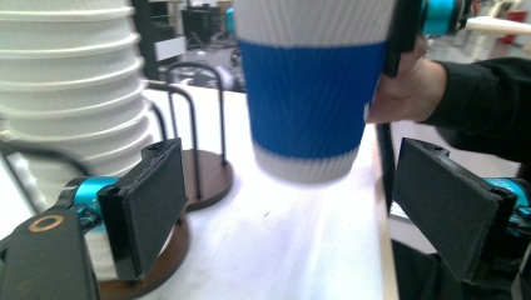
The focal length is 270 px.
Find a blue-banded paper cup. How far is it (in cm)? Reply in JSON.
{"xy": [312, 40], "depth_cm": 10.1}
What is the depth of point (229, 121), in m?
0.476
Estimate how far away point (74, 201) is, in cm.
7.6
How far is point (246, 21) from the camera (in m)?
0.109
